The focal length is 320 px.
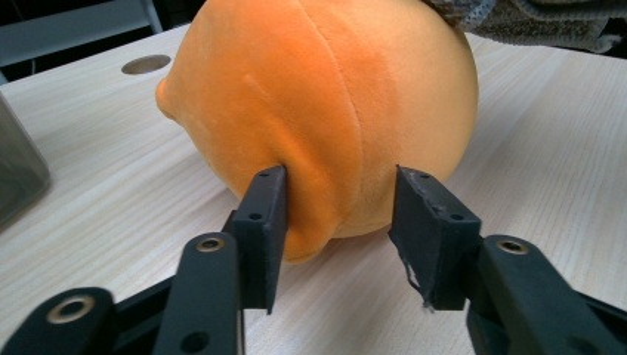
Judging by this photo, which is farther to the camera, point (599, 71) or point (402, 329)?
point (599, 71)

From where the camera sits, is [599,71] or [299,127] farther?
[599,71]

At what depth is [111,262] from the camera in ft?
0.50

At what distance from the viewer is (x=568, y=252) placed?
0.463 ft

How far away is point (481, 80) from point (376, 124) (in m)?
0.22

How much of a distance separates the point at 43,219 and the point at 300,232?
16.4cm

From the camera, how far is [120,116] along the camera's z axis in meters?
0.26

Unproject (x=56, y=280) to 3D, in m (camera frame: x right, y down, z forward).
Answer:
(-0.118, 0.047, 0.146)

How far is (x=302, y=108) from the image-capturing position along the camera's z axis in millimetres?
88

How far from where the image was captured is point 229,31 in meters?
0.09

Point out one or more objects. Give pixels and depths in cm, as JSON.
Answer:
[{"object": "orange plush", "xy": [326, 95], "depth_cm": 8.6}]

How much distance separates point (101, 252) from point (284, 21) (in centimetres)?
14.3

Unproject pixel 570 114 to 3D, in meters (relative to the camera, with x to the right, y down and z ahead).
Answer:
(0.177, -0.044, 0.220)

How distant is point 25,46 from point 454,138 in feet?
6.64

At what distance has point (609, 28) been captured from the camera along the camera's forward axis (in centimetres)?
13.1

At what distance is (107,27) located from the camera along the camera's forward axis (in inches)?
65.28

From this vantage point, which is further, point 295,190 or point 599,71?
point 599,71

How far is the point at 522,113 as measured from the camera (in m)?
0.23
